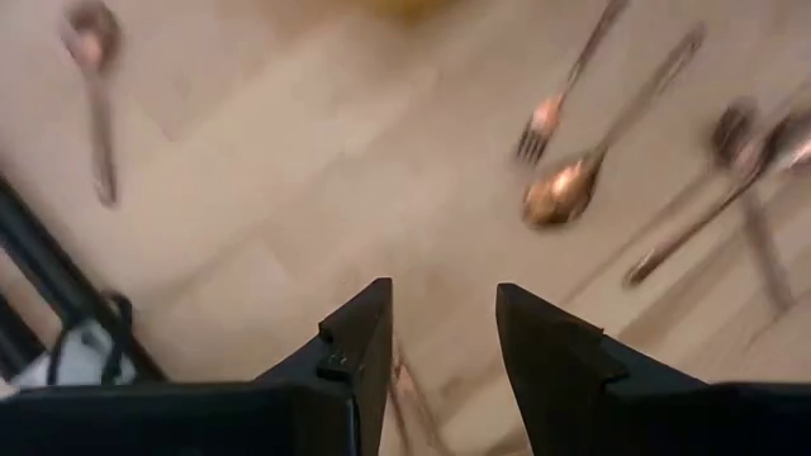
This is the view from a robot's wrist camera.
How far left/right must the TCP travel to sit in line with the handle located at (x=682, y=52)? Right: 200 millimeters
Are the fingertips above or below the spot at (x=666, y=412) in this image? Above
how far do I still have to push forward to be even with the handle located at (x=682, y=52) 246 millimeters
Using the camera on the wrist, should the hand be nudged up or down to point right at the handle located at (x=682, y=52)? Up
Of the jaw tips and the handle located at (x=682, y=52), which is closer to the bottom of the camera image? The jaw tips
